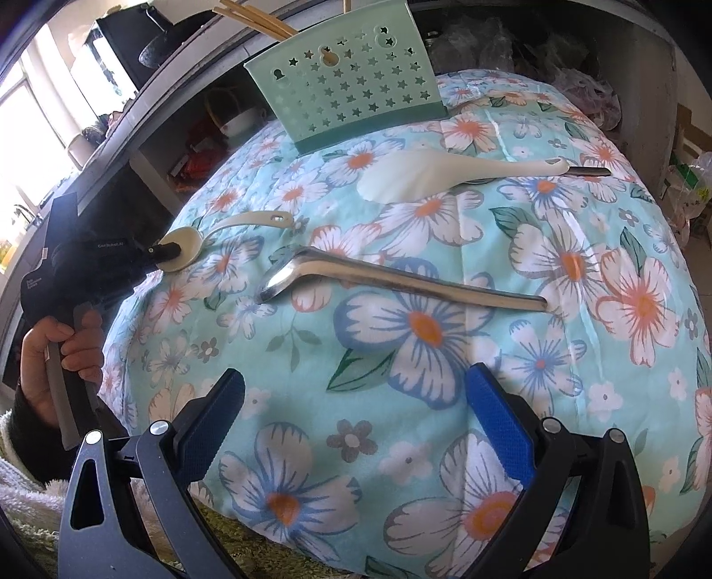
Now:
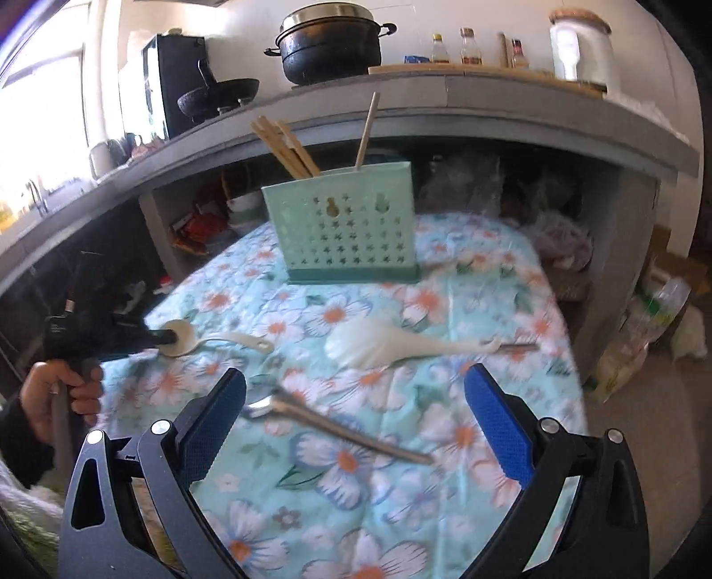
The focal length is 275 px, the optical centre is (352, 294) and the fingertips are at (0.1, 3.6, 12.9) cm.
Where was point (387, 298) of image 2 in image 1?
[419, 132]
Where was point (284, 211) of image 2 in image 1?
[275, 79]
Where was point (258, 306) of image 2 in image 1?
[269, 186]
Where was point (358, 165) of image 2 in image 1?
[347, 9]
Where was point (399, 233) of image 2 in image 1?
[414, 65]
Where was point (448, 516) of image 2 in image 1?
[586, 387]
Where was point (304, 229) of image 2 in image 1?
[302, 90]
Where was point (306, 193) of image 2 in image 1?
[296, 51]
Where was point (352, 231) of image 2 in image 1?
[359, 76]
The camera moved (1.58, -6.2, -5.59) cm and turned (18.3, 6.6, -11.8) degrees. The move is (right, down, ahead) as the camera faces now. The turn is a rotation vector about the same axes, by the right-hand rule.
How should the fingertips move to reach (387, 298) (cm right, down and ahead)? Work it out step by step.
Same point in image 1: (419, 132)
Lens distortion: too large to triangulate
Estimated depth ≈ 30.3 cm
Right of the camera = (x - centre x) × depth / focal length = (387 - 352) × 30.3 / 275 = 3.9 cm
Down from the camera = (y - centre y) × depth / focal length = (298 - 294) × 30.3 / 275 = 0.4 cm
From the fingertips = (right, down, depth) - fingertips = (3.9, 0.4, 30.3) - (0.1, 3.6, 12.9) = (3.8, -3.2, 17.4) cm
Between the fingers? no
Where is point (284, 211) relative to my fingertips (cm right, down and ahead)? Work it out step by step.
Same point in image 1: (275, 79)
Lens distortion: too large to triangulate
Estimated depth ≈ 32.8 cm
Right of the camera ≈ -8.6 cm
Down from the camera ≈ -10.5 cm
From the fingertips = (right, down, depth) - fingertips = (-8.6, -10.5, 32.8) - (0.1, 3.6, 12.9) = (-8.7, -14.1, 19.9) cm
Between the fingers? no
